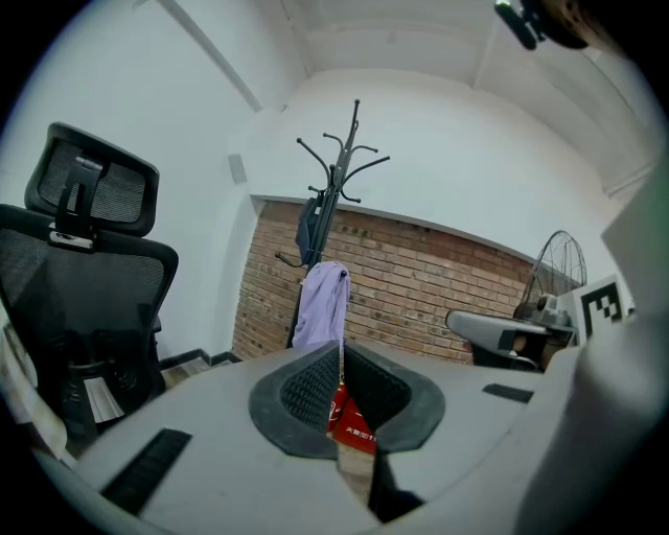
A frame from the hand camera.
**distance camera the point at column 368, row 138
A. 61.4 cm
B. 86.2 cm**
B. 86.2 cm

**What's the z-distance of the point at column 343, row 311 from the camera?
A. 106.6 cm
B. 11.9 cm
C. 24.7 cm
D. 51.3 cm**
D. 51.3 cm

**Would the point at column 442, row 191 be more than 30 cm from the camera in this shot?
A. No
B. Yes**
B. Yes

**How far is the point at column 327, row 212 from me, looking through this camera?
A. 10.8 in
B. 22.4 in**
B. 22.4 in

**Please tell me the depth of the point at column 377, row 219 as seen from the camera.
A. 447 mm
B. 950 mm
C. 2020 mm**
B. 950 mm

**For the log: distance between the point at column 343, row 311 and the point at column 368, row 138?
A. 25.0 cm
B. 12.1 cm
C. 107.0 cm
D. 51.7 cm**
C. 107.0 cm

